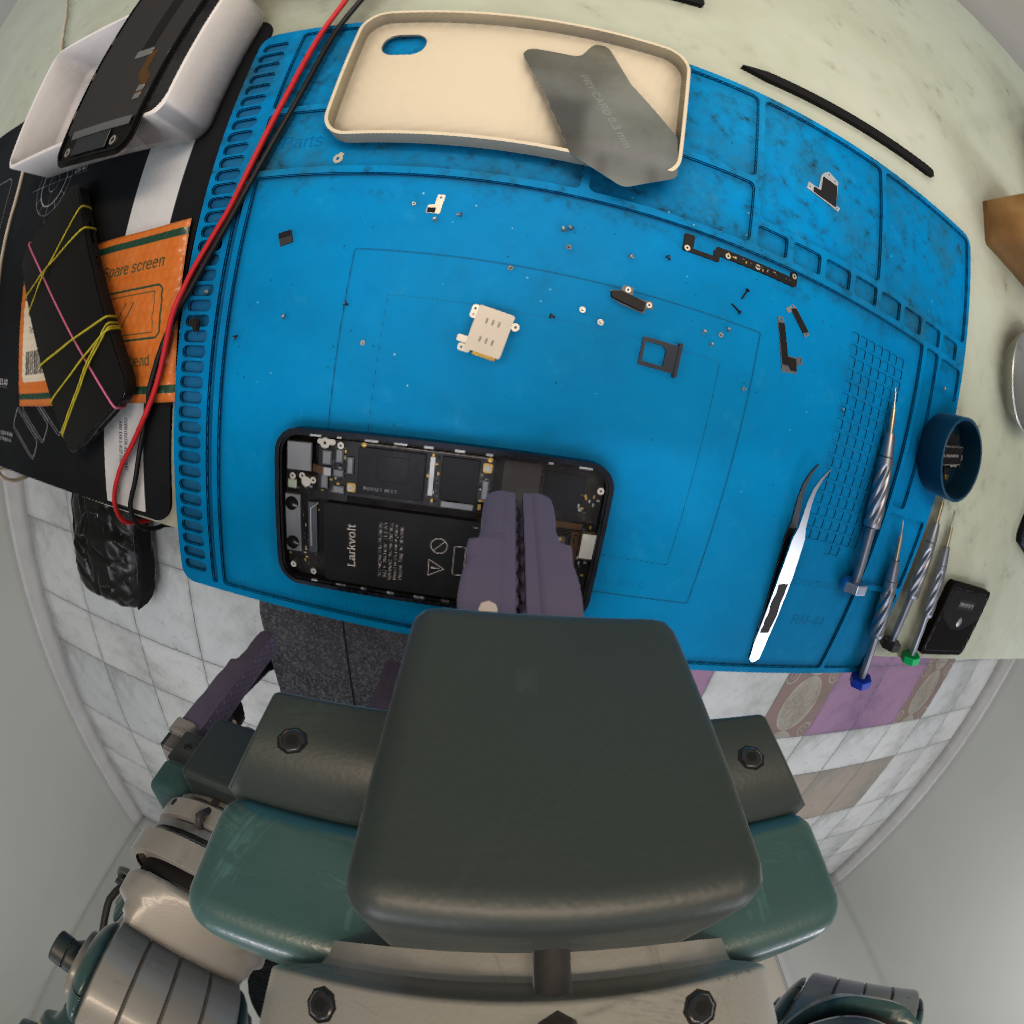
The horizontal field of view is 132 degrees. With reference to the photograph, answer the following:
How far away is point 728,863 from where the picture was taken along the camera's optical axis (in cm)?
2.3

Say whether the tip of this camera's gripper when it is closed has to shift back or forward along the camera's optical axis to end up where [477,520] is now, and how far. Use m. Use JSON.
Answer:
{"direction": "forward", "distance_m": 0.023}

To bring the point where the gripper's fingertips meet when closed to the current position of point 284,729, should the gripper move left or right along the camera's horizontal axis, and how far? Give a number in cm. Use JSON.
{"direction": "left", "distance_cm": 3.5}

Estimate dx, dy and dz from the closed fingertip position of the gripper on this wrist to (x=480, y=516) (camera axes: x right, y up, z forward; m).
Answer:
(-0.015, -0.002, 0.019)

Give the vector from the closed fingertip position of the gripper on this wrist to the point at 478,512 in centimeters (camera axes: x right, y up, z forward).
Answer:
(-1.6, 0.0, 1.7)

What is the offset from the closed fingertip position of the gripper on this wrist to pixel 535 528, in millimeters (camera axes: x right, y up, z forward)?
(5, -5, -30)

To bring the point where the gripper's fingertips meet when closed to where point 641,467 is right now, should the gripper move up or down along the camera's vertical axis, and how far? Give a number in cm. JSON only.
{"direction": "up", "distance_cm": 2.0}

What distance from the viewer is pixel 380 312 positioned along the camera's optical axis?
16.9cm

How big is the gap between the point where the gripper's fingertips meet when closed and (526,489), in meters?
0.025

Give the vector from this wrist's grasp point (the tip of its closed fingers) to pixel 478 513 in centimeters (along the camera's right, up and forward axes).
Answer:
(-1.6, 0.0, 1.7)

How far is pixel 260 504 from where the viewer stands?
0.637ft

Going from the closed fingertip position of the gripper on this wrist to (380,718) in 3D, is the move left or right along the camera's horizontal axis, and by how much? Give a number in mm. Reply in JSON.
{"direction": "left", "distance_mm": 21}

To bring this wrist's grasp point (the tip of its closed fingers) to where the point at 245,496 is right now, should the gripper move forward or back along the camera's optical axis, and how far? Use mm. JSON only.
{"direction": "forward", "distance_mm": 24}

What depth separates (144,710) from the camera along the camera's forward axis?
4.069ft

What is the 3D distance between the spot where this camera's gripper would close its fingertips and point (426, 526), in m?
0.046

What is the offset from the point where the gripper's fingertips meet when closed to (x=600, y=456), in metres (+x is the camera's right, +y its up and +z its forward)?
(0.036, 0.024, 0.020)

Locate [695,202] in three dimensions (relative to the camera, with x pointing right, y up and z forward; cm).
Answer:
(8.1, 13.7, 15.2)
